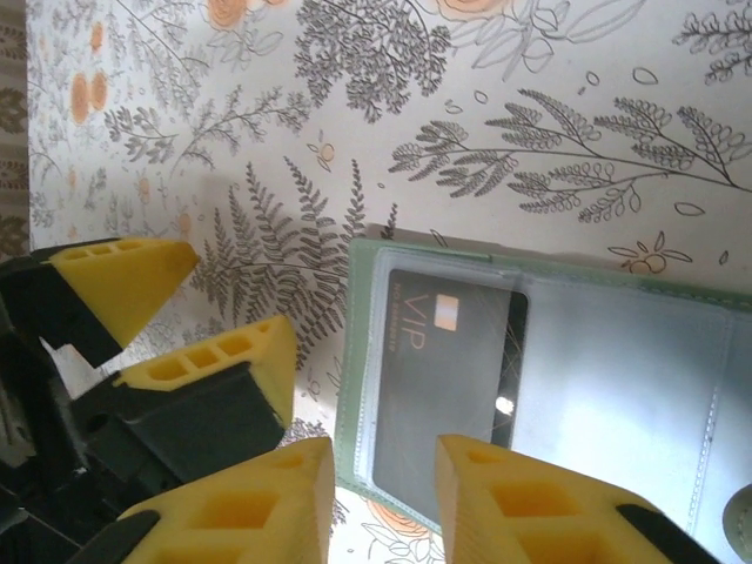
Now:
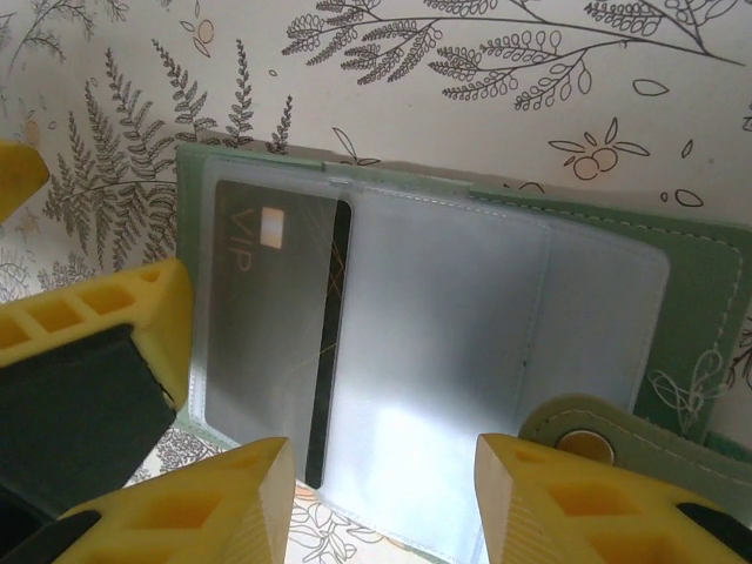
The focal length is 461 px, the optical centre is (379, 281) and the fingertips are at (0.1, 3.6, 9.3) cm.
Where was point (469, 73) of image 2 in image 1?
[540, 192]
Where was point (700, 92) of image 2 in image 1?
[731, 214]
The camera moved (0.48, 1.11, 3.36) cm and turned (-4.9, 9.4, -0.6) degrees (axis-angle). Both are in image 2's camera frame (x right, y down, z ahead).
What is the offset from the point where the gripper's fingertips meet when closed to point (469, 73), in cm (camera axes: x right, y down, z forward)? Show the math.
Match in image 1: (540, 192)
Lens distortion: small
With the camera's turn undone = (540, 192) rotated by (4.9, -9.4, 0.6) degrees = (462, 156)
Parallax in y = 156 − 73 = 83 px
Pixels from centre = 156 − 281 = -125 px
Depth = (focal length × move down − pixels from centre × move ahead) ÷ parallax = (461 × 1.11 − (-125) × 3.36) ÷ 83 = (511.71 − (-420)) ÷ 83 = 931.71 ÷ 83 = 11.2 cm
Right of the camera = (x − centre x) × depth ÷ focal length = (469 − 379) × 11.2 ÷ 461 = 2.2 cm
Down from the camera = (y − centre y) × depth ÷ focal length = (73 − 281) × 11.2 ÷ 461 = -5.1 cm
Offset = (right, down, depth) − fingertips = (2.2, -5.1, 11.2) − (0.1, 3.6, 9.3) = (2.1, -8.7, 1.9) cm
Between the fingers? no
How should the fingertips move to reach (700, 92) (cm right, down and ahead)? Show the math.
Match in image 1: (731, 214)
Lens distortion: small
With the camera's turn undone = (731, 214) rotated by (4.9, -9.4, 0.6) degrees = (629, 185)
Parallax in y = 185 − 92 = 93 px
Pixels from centre = 185 − 281 = -96 px
Depth = (focal length × move down − pixels from centre × move ahead) ÷ parallax = (461 × 1.11 − (-96) × 3.36) ÷ 93 = (511.71 − (-322.56)) ÷ 93 = 834.27 ÷ 93 = 9.0 cm
Right of the camera ≈ 6.4 cm
Down from the camera ≈ -3.8 cm
Offset = (right, down, depth) − fingertips = (6.4, -3.8, 9.0) − (0.1, 3.6, 9.3) = (6.3, -7.4, -0.3) cm
Between the fingers? no
